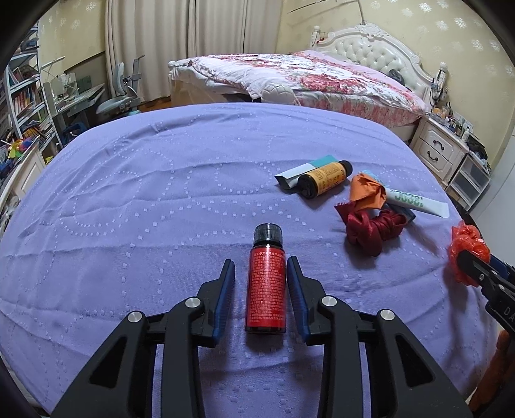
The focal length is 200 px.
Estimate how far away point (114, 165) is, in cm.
20.0
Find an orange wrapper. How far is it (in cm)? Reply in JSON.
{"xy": [367, 193], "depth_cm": 15.1}
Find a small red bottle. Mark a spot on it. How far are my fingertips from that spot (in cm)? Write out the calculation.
Where the fingertips would meet: pixel (259, 267), depth ~ 13.1 cm
Small red bottle: pixel (266, 283), depth ~ 10.2 cm
Forward = object depth - fingertip depth = 10.2 - 13.1 = -2.9 cm
Right of the fingertips ~ 0.3 cm
Down from the fingertips ~ 0.2 cm
Total distance = sqrt(forward**2 + right**2 + down**2) = sqrt((-2.9)**2 + 0.3**2 + 0.2**2) = 2.9 cm
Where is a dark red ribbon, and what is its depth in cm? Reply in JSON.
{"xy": [373, 227], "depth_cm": 12.8}
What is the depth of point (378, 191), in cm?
14.8
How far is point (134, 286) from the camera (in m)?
0.11
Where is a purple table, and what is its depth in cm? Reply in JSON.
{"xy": [145, 193], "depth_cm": 17.0}
